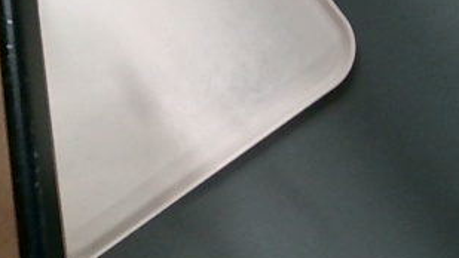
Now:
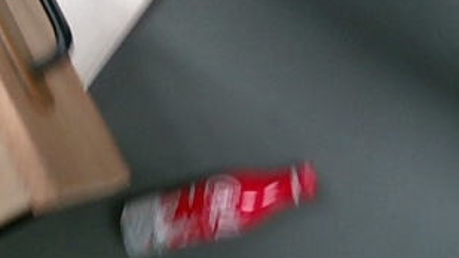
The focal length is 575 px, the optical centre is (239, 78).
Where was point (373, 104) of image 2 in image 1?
out of view
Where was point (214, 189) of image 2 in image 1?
out of view
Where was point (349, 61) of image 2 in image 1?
out of view
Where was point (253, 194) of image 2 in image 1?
out of view
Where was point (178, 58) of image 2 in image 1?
out of view
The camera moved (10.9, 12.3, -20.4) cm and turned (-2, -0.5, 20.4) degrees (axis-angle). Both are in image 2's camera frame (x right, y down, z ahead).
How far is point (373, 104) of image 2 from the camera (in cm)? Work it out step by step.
Same point in image 1: out of view, so can't triangulate
Depth by eye ≈ 57.3 cm
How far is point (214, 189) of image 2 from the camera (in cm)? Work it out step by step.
Same point in image 1: out of view, so can't triangulate
Depth by eye ≈ 55.4 cm
